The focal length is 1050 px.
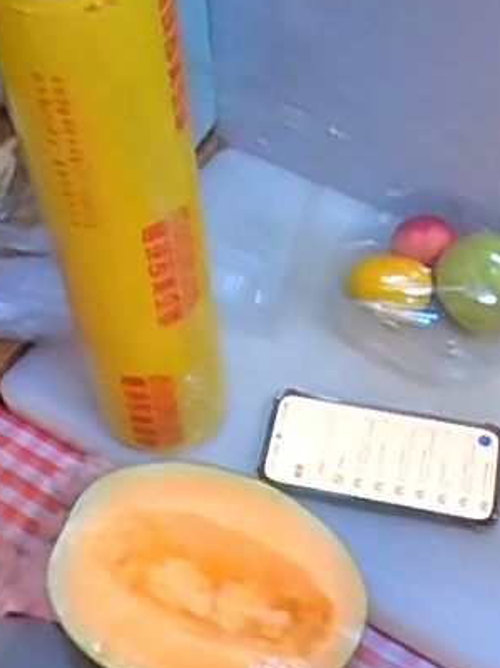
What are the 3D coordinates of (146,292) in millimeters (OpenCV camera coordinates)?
(-60, -24, 604)

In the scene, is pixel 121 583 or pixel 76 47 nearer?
pixel 76 47

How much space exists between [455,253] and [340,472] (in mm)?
185

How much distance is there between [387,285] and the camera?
76.0cm

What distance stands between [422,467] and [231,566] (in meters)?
0.148

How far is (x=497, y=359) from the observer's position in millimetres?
779

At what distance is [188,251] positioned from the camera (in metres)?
0.601

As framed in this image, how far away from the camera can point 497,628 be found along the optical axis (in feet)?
2.167

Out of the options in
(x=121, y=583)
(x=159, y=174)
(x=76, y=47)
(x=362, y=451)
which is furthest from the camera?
(x=362, y=451)

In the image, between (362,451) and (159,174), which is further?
(362,451)

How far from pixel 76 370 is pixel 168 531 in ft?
0.593

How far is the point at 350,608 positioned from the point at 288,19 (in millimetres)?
467

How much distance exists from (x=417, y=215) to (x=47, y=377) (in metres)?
0.316

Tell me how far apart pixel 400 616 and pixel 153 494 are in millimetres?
176

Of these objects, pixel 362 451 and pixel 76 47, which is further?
pixel 362 451

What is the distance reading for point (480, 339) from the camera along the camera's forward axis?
0.782m

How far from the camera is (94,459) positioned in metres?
0.740

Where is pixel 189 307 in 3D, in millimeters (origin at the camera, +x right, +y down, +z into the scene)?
(-37, -16, 639)

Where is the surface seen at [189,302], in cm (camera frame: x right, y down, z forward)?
(-3.7, -1.9, 63.5)

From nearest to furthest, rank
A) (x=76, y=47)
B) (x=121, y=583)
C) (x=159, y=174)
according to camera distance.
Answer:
(x=76, y=47) → (x=159, y=174) → (x=121, y=583)

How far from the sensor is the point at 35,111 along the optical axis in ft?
1.655

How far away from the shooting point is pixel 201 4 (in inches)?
32.12

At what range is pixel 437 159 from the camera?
870mm
